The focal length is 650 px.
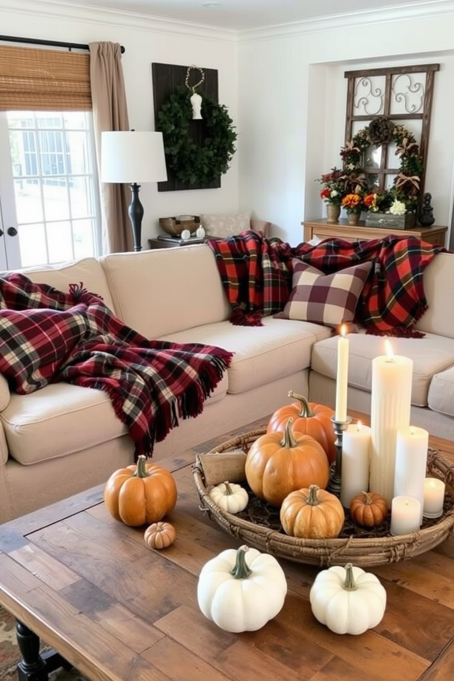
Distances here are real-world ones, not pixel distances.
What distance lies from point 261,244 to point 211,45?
9.36 ft

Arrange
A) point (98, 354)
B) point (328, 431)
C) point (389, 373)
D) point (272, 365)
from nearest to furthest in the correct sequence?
point (389, 373), point (328, 431), point (98, 354), point (272, 365)

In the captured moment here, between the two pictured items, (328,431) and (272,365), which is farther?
(272,365)

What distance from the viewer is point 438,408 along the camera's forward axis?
8.60 feet

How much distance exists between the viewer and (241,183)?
604 centimetres

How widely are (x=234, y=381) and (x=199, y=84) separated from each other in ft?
11.7

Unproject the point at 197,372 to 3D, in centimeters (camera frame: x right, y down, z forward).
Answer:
(-12, 13, 259)

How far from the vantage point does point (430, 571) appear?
4.30 ft

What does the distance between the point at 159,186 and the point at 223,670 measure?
4679mm

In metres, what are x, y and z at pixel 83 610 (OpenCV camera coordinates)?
(-0.27, 0.50, 1.20)

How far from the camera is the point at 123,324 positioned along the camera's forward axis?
2801 millimetres

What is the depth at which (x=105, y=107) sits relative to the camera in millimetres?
4707

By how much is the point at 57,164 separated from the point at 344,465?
13.1ft

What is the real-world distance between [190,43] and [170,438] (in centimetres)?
398

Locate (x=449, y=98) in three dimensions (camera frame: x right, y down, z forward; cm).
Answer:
(167, -182, 484)

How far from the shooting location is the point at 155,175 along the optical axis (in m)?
3.86

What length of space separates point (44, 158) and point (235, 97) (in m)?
2.01

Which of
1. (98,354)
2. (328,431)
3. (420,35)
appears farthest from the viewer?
(420,35)

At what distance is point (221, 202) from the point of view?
5957mm

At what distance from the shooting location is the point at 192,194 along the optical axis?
18.6 ft

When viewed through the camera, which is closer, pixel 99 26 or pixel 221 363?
pixel 221 363

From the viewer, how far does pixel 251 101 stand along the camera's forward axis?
577 centimetres

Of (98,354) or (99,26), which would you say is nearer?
(98,354)
